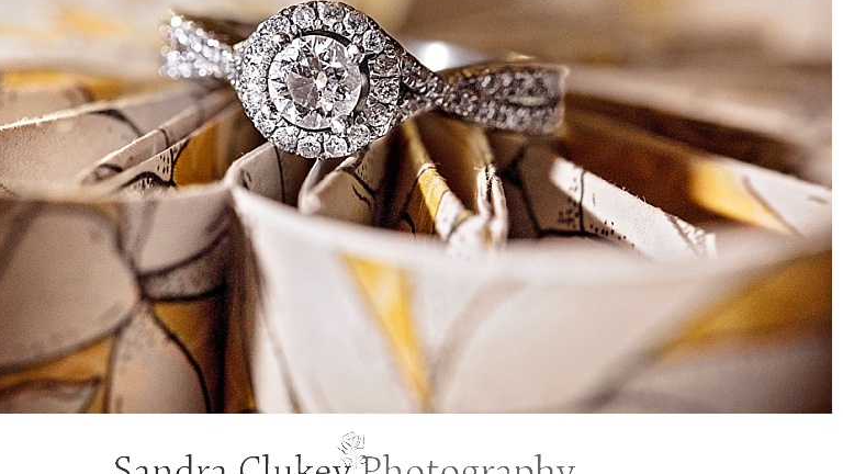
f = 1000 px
The length of the diamond ring @ x=348, y=79 is about 0.8 inches.
Along the camera's viewing axis, the sparkling gemstone @ x=314, y=81 is 2.0 inches out.
The halo of small diamonds @ x=319, y=79 has a depth from the camera of 2.0 inches.
From where the picture was taken, the diamond ring @ x=348, y=79 is about 2.0 inches away.
